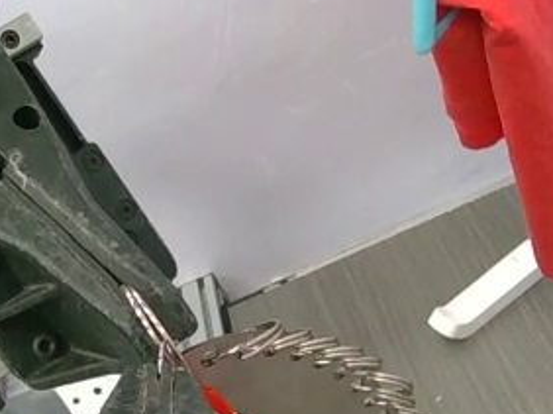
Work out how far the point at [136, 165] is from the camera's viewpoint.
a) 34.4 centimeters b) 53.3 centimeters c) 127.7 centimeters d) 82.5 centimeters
d
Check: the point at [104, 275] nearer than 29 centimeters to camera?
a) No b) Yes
b
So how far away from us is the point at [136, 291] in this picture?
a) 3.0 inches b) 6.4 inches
b
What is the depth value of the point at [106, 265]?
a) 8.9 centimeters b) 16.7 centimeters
b
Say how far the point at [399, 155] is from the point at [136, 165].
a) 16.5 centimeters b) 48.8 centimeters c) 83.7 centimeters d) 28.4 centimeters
d
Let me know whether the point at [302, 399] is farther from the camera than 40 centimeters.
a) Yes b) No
b
